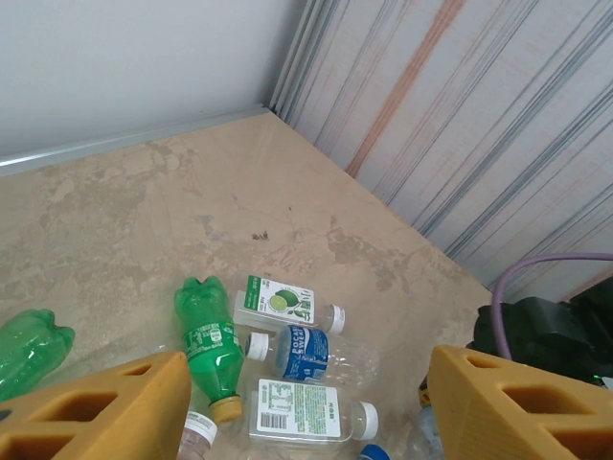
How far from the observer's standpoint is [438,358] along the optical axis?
0.088 m

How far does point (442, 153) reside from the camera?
2.526ft

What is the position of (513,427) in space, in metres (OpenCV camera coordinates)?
(0.033, 0.031, 0.057)

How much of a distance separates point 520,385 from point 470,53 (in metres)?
0.746

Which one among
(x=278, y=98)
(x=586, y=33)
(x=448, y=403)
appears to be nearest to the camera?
(x=448, y=403)

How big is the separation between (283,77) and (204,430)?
2.615ft

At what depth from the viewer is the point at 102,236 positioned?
496mm

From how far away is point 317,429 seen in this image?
39.0cm

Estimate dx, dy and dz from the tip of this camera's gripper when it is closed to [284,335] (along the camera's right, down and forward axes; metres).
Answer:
(-0.022, 0.093, 0.344)

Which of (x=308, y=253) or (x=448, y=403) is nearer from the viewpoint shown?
(x=448, y=403)

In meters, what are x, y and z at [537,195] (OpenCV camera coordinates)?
(0.443, -0.059, 0.697)

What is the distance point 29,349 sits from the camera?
333 millimetres

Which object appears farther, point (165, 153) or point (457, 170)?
point (457, 170)

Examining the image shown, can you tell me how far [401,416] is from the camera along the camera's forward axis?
483 mm

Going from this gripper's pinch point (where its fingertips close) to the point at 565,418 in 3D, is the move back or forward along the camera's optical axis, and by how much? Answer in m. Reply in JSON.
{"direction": "back", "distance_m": 0.035}

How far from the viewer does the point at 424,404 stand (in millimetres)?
460

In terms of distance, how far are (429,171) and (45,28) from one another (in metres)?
0.708

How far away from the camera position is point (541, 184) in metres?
0.686

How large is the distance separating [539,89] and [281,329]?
1.937 ft

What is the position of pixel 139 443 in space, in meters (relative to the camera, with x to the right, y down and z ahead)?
(-0.030, 0.040, 0.068)

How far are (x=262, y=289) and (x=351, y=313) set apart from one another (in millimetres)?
159

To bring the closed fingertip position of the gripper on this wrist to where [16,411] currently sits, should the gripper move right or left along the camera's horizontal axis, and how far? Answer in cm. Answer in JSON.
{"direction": "left", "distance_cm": 5.1}

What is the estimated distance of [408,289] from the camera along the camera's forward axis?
65.5 centimetres

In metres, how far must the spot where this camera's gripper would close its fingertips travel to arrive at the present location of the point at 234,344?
0.331

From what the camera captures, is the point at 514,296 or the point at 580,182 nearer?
the point at 580,182

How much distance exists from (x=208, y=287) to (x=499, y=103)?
1.985ft

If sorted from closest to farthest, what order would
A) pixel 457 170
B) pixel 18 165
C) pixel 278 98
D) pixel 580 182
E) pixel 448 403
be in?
pixel 448 403
pixel 18 165
pixel 580 182
pixel 457 170
pixel 278 98
